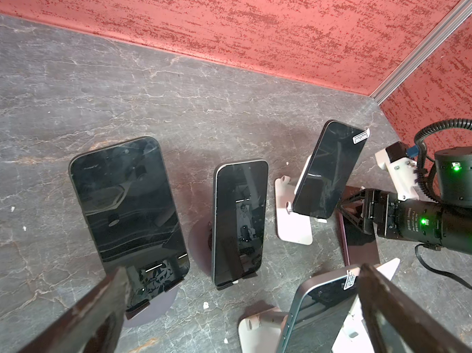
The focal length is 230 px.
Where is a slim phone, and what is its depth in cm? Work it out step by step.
Location: (239, 220)
Edge pixels: (233, 283), (242, 161)
Apparent span = sqrt((242 - 233)^2 + (283 - 161)^2) = 122 px
Real span: about 15.0 cm
Distance = focal length * real span / apparent span = 230 * 15.0 / 122 = 28.3 cm
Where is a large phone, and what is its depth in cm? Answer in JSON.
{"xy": [127, 205], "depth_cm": 20.3}
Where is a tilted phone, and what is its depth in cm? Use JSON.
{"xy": [326, 171], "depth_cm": 34.7}
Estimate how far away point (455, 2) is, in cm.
62.2
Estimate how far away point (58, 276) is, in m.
0.259
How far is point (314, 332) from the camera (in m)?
0.205
